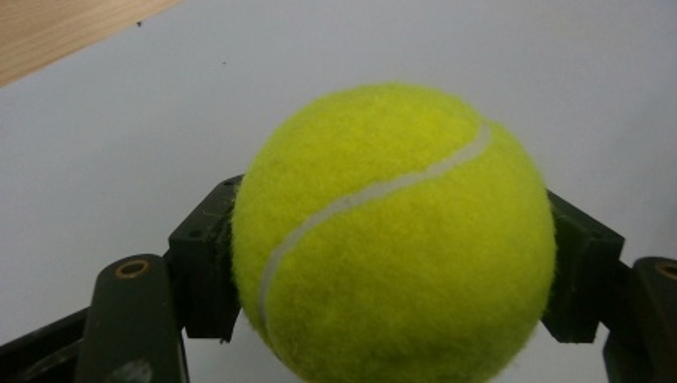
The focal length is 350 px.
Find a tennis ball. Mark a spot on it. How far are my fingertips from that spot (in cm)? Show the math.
Where the fingertips would meet: at (369, 197), depth: about 11.2 cm
Tennis ball: at (391, 240), depth: about 5.5 cm
Ahead = object depth - fingertip depth = 5.5 - 11.2 = -5.7 cm
Right of the fingertips: about -0.1 cm
Down from the fingertips: about 0.6 cm
Total distance = sqrt(ahead^2 + right^2 + down^2) = sqrt((-5.7)^2 + (-0.1)^2 + 0.6^2) = 5.7 cm
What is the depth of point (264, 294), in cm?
6.3
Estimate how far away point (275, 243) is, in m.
0.06
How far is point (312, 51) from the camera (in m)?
0.23
